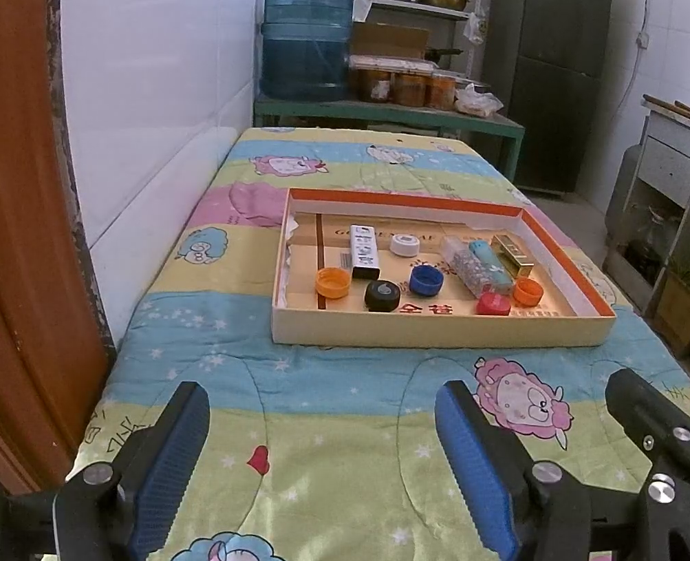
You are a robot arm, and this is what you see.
Answer this for the image: the spot at pixel column 482, row 439 closer to the camera than the spot at pixel column 49, row 102? (Y/N)

Y.

Please estimate how far the spot at pixel column 428, row 397 lies from the spot at pixel column 503, row 16. Measure in mm.

Straight line: 2271 mm.

Tell me the distance between the camera and the spot at pixel column 656, row 84. Measure in mm.

It's 1577 mm away.

I want to know how far the spot at pixel column 482, row 439 is from the spot at pixel column 660, row 383. Measure in mm.

Estimated: 330 mm.

From this vantage point, how far off is the spot at pixel column 660, row 383, in mm?

The spot at pixel column 660, row 383 sits about 295 mm away.

Which is the closer of the two, the spot at pixel column 428, row 397 or the spot at pixel column 503, row 16?

The spot at pixel column 428, row 397, I think.

Give the 3D distance separating the spot at pixel column 599, row 14 and the spot at pixel column 656, row 84. Measure in mm.

Straight line: 474 mm.

How far back from the lens is the spot at pixel column 599, row 14, in mm?

Depth: 1617 mm.

